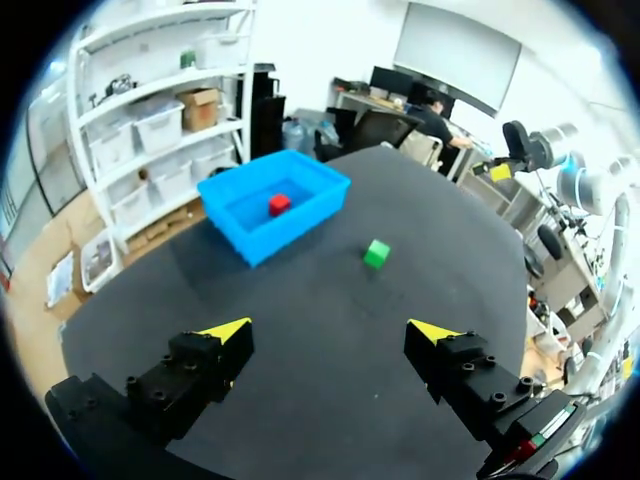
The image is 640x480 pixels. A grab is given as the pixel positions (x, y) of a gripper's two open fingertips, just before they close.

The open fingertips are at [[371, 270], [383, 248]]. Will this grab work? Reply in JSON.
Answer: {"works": true}

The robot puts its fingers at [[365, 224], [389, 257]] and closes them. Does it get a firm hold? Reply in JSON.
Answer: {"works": false, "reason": "slips"}

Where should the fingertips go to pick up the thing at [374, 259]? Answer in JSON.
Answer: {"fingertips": [[362, 249], [388, 264]]}

